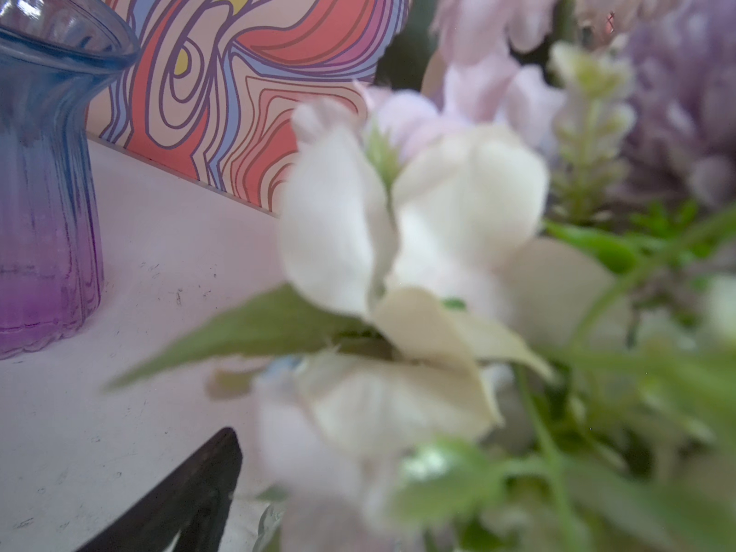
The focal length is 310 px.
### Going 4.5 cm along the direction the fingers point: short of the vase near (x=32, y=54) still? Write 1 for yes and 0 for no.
1

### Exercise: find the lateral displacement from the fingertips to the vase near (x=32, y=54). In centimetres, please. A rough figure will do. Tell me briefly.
Estimate: 15 cm left.

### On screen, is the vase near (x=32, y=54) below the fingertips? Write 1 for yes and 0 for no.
0.

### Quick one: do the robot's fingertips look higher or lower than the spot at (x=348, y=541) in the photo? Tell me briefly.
The robot's fingertips are higher in the photo.

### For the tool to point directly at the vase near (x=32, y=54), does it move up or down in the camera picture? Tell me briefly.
Up from the camera's view.

